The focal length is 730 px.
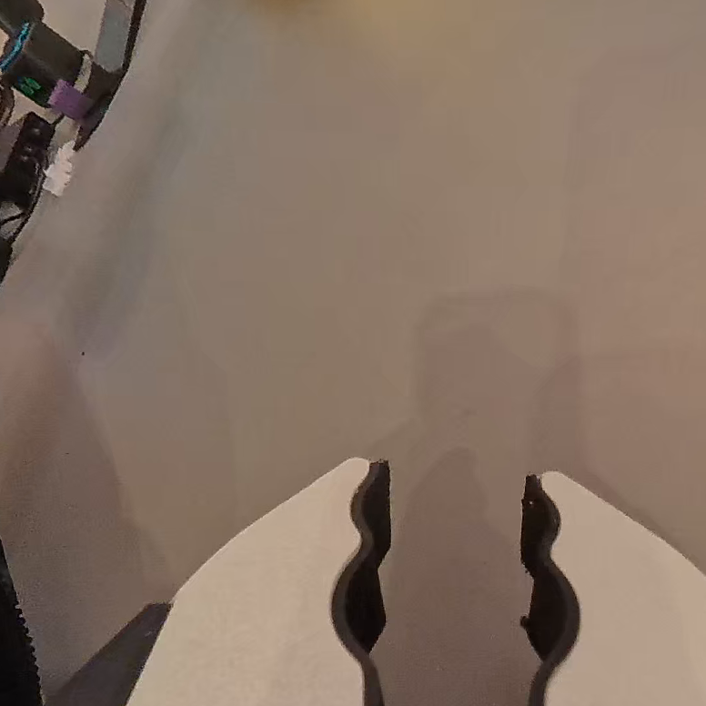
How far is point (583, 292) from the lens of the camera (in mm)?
204

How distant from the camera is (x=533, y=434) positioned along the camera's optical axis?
0.634ft

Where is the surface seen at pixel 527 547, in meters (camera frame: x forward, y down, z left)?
(0.115, 0.032, -0.029)

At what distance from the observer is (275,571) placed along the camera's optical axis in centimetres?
9.6

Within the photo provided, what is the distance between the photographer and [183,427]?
34.9 cm

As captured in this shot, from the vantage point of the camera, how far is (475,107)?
28.5cm

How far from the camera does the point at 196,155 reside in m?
0.49

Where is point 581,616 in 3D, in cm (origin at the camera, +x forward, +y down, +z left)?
(8.3, 3.2, -2.8)

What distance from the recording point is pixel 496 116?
274 mm

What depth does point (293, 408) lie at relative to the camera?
288 mm

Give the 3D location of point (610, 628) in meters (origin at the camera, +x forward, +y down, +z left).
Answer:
(0.081, 0.033, -0.031)

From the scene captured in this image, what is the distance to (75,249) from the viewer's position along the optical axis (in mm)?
604
